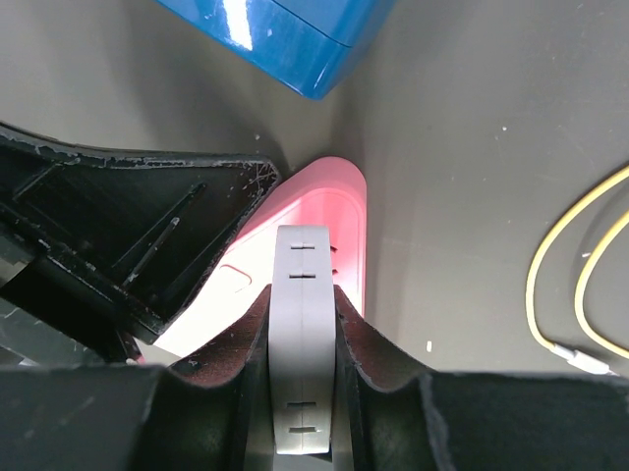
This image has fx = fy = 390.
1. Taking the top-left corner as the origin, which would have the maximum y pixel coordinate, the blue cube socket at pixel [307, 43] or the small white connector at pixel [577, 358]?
The small white connector
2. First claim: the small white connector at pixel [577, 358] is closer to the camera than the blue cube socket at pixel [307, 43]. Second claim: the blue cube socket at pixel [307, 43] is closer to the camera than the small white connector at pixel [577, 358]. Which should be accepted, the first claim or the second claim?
The second claim
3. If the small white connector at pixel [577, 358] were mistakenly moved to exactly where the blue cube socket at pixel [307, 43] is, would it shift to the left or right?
Left
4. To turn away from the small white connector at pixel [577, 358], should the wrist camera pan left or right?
Left
